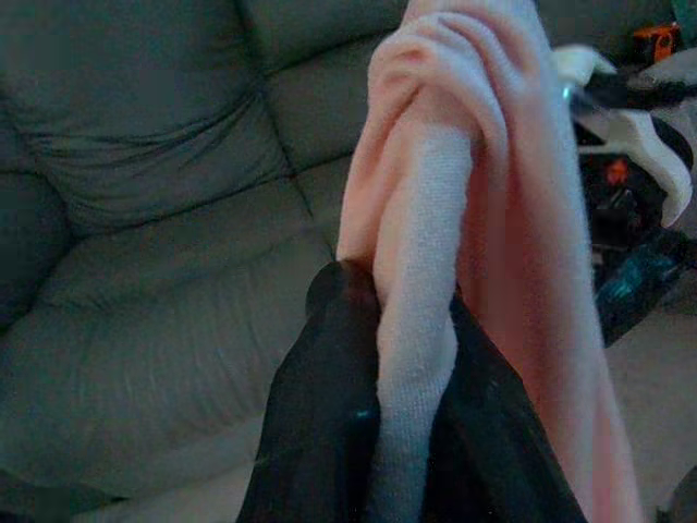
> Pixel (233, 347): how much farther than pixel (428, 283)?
56.7 cm
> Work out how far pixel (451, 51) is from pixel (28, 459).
76.4 cm
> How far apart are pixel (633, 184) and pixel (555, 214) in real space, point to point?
15.3 cm
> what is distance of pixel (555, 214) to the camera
7.9 cm
